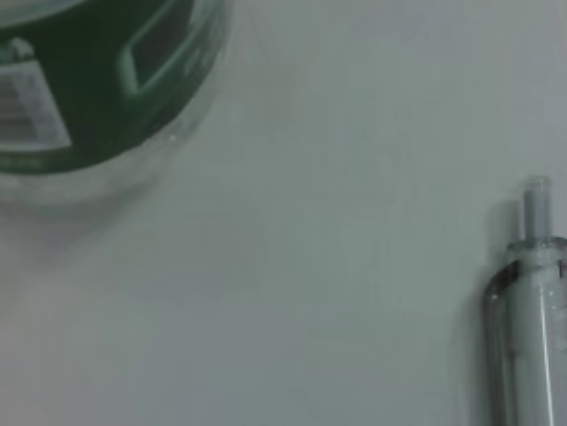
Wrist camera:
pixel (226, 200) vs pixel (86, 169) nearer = pixel (86, 169)
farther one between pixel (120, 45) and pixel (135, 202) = pixel (135, 202)
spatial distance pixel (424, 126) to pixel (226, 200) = 1.5 inches
